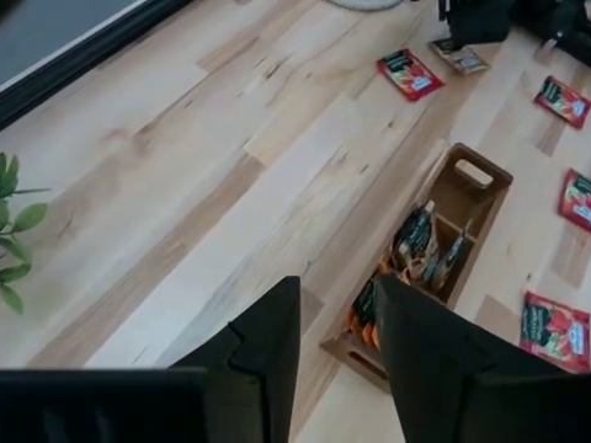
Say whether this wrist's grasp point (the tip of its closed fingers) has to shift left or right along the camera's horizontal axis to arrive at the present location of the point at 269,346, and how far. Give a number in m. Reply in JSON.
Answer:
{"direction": "left", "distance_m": 0.017}

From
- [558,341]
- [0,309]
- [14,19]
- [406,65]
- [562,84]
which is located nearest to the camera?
[0,309]

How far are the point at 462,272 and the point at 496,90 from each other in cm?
31.4

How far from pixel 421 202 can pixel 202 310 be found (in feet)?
0.736

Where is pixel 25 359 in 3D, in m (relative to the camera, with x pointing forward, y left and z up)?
(0.317, 0.215, -0.110)

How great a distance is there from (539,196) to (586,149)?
0.124 meters

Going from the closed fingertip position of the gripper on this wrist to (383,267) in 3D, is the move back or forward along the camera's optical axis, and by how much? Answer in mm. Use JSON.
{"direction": "forward", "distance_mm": 227}

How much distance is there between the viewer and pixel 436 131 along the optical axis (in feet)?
1.610

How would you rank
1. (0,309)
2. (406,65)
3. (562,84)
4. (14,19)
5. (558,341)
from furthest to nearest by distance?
1. (562,84)
2. (406,65)
3. (14,19)
4. (558,341)
5. (0,309)

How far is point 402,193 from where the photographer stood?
444 millimetres

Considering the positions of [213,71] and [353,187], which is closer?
[353,187]

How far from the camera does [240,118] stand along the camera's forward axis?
449 mm

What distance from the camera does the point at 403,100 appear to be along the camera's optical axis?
1.650ft

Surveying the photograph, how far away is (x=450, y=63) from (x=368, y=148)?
201 mm

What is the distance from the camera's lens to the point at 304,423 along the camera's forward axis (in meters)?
0.332

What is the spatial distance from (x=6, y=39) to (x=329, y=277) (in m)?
0.411

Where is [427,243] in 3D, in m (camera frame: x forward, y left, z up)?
(0.367, -0.123, -0.020)

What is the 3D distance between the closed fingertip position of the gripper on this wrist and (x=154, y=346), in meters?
0.277

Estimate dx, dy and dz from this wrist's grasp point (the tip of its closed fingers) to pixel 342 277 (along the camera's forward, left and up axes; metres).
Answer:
(0.282, -0.034, -0.035)

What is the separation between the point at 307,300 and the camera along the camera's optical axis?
37.6cm

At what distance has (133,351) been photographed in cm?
33.4

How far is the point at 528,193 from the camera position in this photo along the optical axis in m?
0.474

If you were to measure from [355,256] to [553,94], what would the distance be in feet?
1.317

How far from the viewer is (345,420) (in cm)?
33.8

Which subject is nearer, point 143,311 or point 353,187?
point 143,311

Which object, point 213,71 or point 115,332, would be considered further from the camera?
point 213,71

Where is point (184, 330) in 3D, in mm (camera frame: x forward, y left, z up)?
(347, 97, -95)
